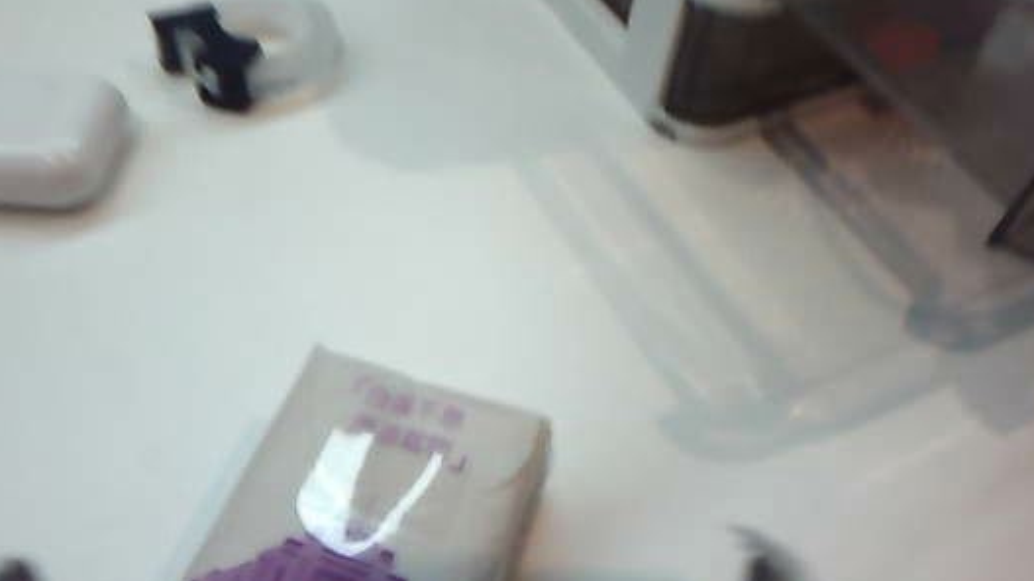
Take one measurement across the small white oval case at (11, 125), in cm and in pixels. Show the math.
True size ~ 4.0 cm
Edges: (11, 73), (11, 209)
Size in pixels = 209 - 73 = 136 px
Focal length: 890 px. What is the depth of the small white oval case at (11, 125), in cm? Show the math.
Distance = focal length * true size / size in pixels = 890 * 4.0 / 136 = 26.2 cm
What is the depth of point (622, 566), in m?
0.189
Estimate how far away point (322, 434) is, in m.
0.173
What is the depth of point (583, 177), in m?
0.267
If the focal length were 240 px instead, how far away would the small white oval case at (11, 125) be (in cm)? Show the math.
Distance = focal length * true size / size in pixels = 240 * 4.0 / 136 = 7.1 cm
